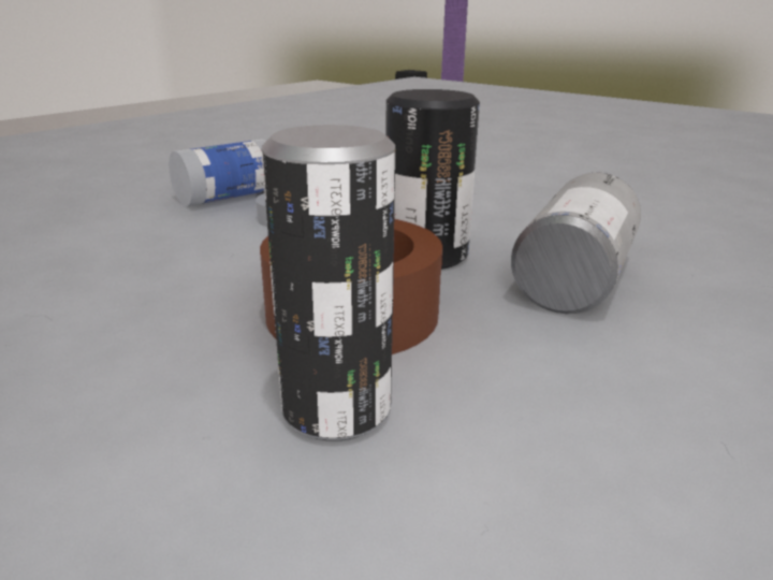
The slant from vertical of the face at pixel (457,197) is 0°.
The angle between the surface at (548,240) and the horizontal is 90°.
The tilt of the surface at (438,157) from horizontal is 90°.
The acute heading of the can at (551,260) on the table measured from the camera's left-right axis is 63°.
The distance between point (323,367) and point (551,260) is 7 in.
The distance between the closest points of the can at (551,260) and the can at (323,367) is 5 in.
